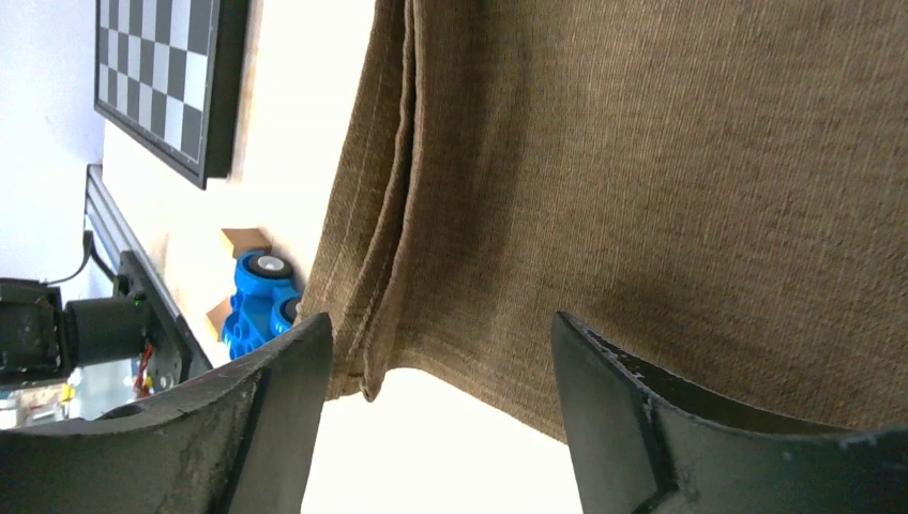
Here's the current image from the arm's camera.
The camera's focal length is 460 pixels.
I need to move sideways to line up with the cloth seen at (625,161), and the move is 5.7 centimetres right.
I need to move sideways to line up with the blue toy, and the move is 10.4 centimetres left.
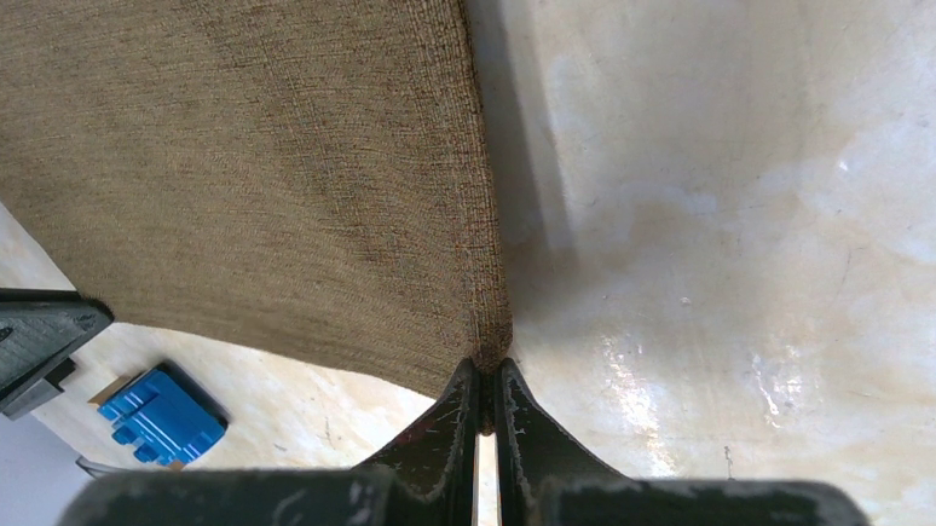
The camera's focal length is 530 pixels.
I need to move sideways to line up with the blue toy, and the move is 19.1 centimetres left.
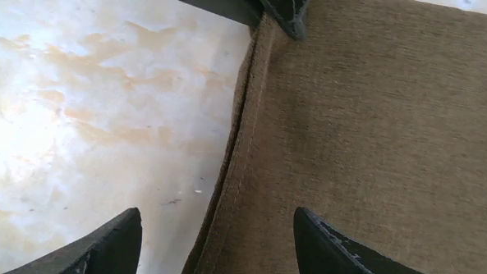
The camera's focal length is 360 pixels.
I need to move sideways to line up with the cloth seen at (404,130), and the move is 10.0 centimetres right.
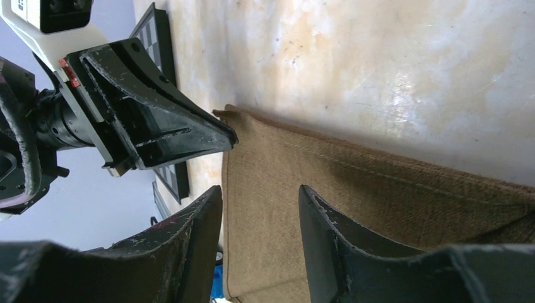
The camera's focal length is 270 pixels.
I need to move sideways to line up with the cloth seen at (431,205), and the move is 7.2 centimetres right.
